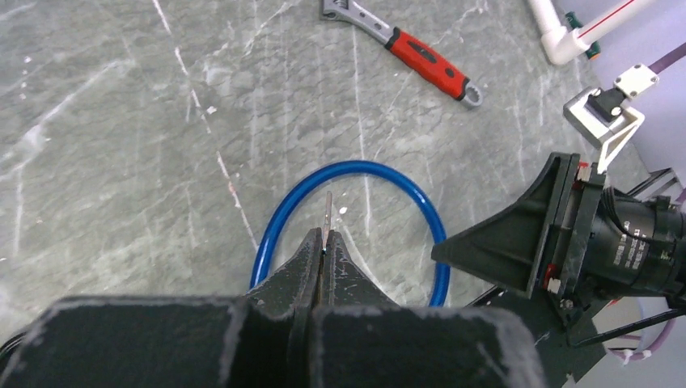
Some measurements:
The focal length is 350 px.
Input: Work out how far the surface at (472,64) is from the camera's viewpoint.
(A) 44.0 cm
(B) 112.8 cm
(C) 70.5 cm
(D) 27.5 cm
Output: (A)
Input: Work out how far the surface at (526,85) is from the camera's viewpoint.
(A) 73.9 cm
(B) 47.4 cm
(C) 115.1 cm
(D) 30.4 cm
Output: (B)
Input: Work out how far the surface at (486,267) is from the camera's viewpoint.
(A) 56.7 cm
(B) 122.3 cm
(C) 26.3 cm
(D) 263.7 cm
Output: (C)
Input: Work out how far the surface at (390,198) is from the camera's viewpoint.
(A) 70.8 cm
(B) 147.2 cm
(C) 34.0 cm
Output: (C)
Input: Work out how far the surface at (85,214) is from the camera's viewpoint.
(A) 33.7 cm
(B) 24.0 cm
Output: (B)
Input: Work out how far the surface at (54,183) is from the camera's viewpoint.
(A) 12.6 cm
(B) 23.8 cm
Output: (B)
